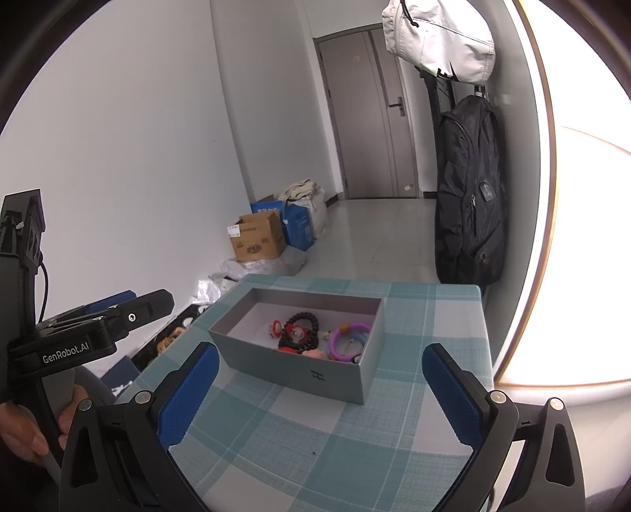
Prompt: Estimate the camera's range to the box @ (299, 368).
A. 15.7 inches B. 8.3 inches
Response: B. 8.3 inches

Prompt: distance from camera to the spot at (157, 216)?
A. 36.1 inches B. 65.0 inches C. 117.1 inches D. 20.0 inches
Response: A. 36.1 inches

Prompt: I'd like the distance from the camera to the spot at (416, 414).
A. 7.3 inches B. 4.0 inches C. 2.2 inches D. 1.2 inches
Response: A. 7.3 inches

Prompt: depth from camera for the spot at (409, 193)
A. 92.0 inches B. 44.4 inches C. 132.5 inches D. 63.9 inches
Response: A. 92.0 inches

